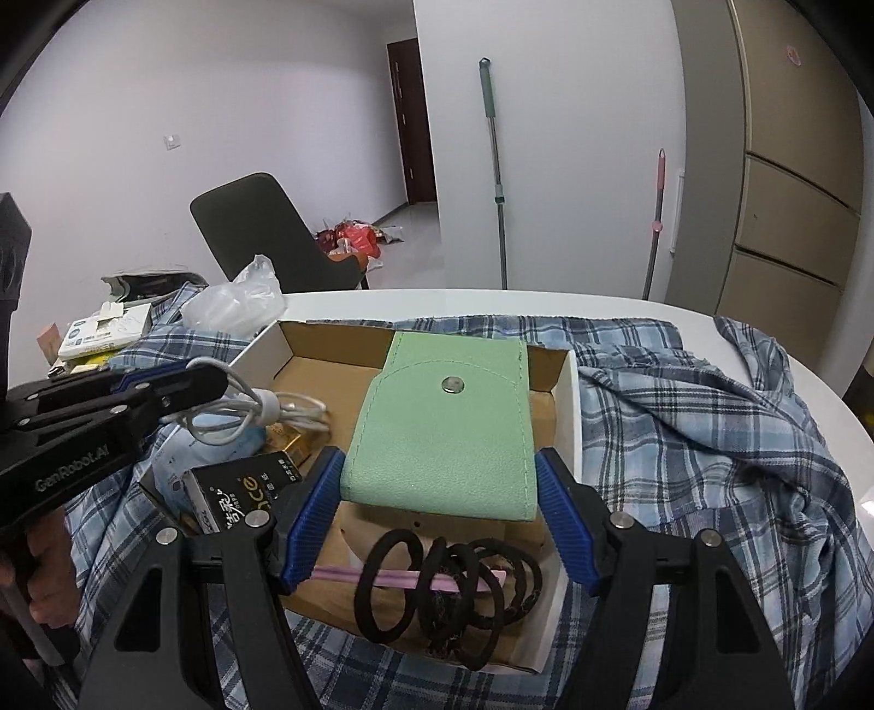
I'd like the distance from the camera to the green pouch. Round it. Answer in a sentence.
By my estimate, the green pouch is 12 centimetres from the camera.
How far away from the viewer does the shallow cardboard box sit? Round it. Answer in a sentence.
The picture puts the shallow cardboard box at a depth of 28 centimetres.
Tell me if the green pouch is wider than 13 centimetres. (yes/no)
No.
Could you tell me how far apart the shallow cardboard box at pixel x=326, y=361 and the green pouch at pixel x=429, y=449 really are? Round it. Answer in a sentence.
A straight line from the shallow cardboard box at pixel x=326, y=361 to the green pouch at pixel x=429, y=449 would be 19 centimetres long.
